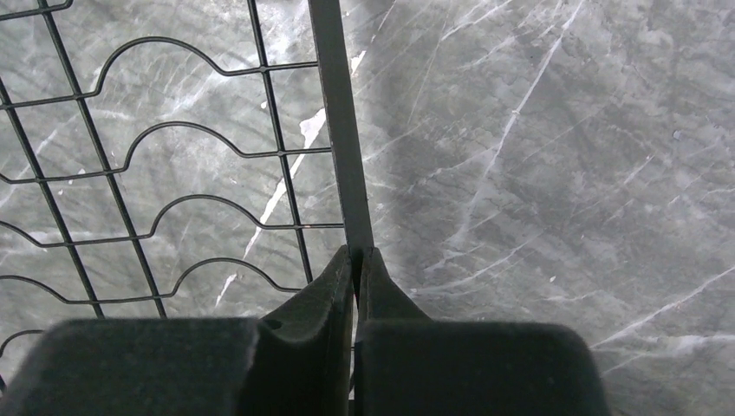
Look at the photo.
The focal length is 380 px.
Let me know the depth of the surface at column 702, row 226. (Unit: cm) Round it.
~18 centimetres
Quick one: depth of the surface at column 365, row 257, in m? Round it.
~0.13 metres
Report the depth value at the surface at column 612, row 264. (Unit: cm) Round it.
~19 centimetres
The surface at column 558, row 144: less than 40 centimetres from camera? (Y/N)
Y
